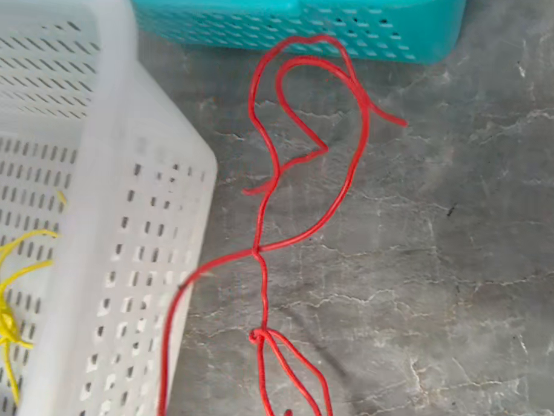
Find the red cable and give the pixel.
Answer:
(264,289)

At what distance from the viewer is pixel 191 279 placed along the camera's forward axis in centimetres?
24.7

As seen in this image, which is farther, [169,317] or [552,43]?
[169,317]

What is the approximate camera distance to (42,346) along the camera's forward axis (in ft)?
0.48

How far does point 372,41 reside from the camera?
18.8cm

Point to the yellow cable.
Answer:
(2,319)

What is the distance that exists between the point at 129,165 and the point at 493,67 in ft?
0.57

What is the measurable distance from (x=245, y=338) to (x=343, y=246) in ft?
0.24

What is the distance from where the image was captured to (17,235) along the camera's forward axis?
0.33 metres

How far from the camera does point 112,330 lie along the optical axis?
18.3 cm

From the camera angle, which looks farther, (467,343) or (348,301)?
(348,301)

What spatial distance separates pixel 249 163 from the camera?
10.09 inches

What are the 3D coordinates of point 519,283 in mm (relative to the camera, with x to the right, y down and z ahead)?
(113, 33, 168)

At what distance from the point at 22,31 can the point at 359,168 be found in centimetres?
16.4

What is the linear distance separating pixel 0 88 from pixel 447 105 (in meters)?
0.27

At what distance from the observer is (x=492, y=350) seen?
16.9 centimetres

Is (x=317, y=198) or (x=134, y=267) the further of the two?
(x=317, y=198)

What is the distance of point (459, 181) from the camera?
0.19m

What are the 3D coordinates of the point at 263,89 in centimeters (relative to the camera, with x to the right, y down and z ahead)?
(-0.5, -6.7, 26.1)
